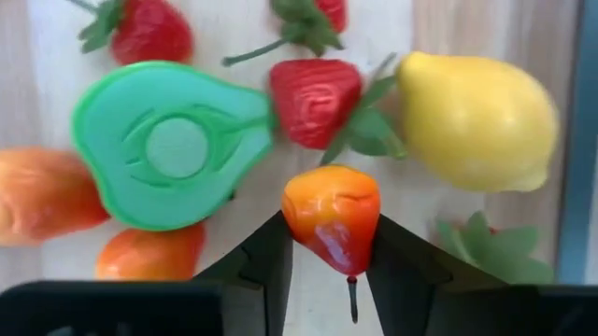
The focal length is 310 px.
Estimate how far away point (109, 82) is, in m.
0.080
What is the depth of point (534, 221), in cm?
13.9
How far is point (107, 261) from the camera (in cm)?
9.4
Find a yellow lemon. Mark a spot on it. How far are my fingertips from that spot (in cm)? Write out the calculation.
Where the fingertips would meet: at (329, 221), depth ~ 10.9 cm
Yellow lemon: at (480, 122), depth ~ 9.5 cm
Ahead = object depth - fingertip depth = 9.5 - 10.9 = -1.4 cm
Right of the fingertips ~ 4.6 cm
Down from the fingertips ~ -3.3 cm
Straight-line distance = sqrt(ahead**2 + right**2 + down**2) = sqrt((-1.4)**2 + 4.6**2 + (-3.3)**2) = 5.8 cm
